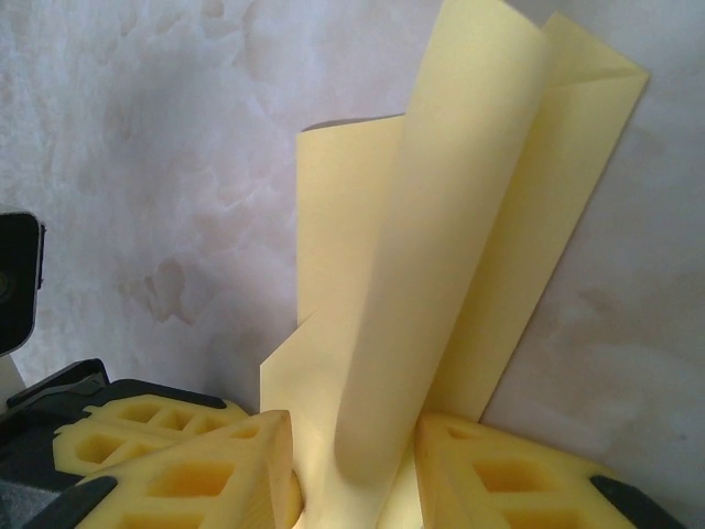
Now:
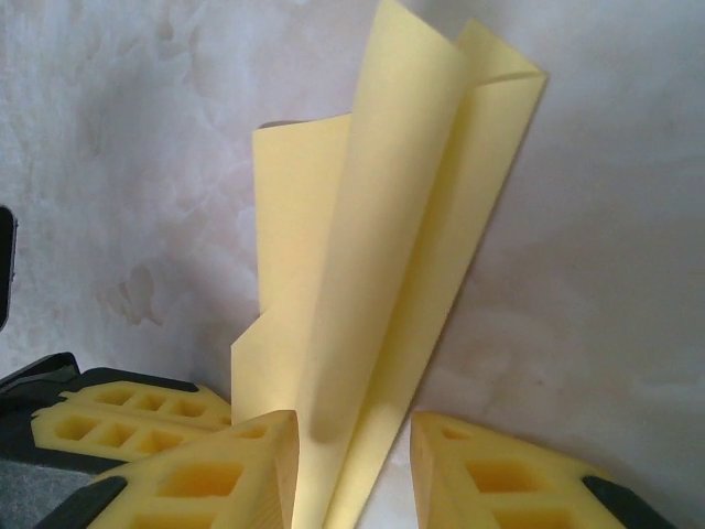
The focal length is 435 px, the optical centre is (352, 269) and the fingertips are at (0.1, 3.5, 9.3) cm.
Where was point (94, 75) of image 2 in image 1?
[128, 53]
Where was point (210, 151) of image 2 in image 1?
[262, 141]
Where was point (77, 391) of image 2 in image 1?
[102, 406]
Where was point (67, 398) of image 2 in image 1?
[91, 413]
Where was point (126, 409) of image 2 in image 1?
[150, 427]
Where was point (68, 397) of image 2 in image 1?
[93, 412]
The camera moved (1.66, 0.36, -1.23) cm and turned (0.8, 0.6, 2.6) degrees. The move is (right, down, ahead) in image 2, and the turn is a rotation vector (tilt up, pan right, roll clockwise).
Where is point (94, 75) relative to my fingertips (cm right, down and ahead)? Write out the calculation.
In image 1: (128, 53)
Lens distortion: small, but the parallax is too slight for a reliable depth
Depth by eye ≈ 20.3 cm
Right of the camera ≈ -12.2 cm
Down from the camera ≈ -9.2 cm
Offset = (right, down, depth) − fingertips = (-12.2, -9.2, 20.3) − (0.1, 3.5, 9.3) = (-12.3, -12.7, 11.0) cm
Is that point where the fingertips would close? no
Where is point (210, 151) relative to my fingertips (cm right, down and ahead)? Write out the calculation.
In image 1: (262, 141)
Lens distortion: small
Corrected for the turn = (262, 141) rotated by (-0.8, -0.6, -2.6) degrees = (252, 152)
Disparity in x = 252 − 210 = 42 px
Pixels from centre = 252 − 352 = -100 px
Depth = (focal length × move right − pixels from centre × move ahead) ÷ disparity = (435 × 1.66 − (-100) × (-1.23)) ÷ 42 = (722.1 − 123) ÷ 42 = 599.1 ÷ 42 = 14.3 cm
Right of the camera = (x − centre x) × depth ÷ focal length = (210 − 352) × 14.3 ÷ 435 = -4.7 cm
Down from the camera = (y − centre y) × depth ÷ focal length = (151 − 269) × 14.3 ÷ 435 = -3.9 cm
Offset = (right, down, depth) − fingertips = (-4.7, -3.9, 14.3) − (0.1, 3.5, 9.3) = (-4.8, -7.4, 5.0) cm
Is that point where the fingertips would close? no
